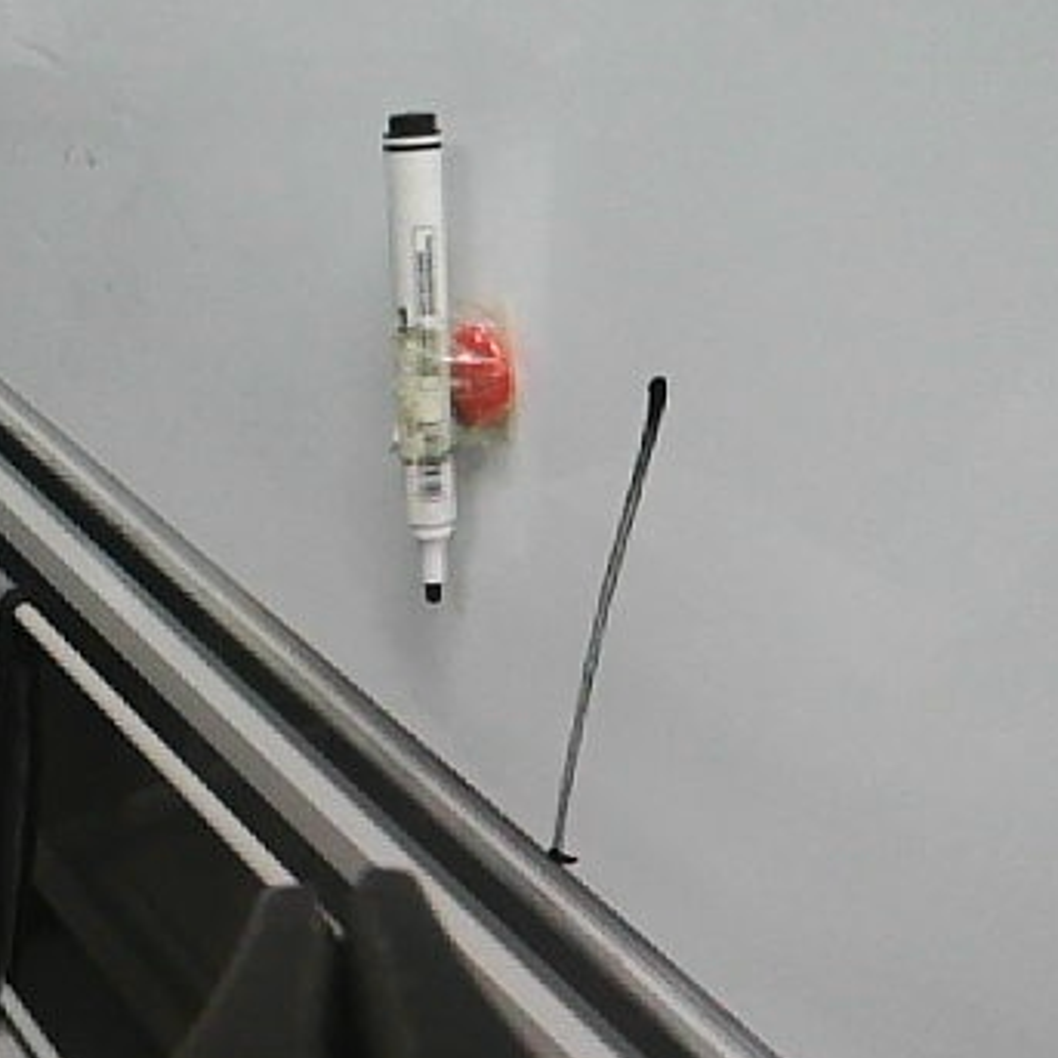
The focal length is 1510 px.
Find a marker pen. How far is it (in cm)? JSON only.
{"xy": [411, 143], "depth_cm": 38.7}
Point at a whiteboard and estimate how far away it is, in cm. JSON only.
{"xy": [933, 168], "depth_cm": 31.0}
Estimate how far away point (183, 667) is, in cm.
58.4
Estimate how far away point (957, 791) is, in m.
0.338
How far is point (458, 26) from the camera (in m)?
0.407
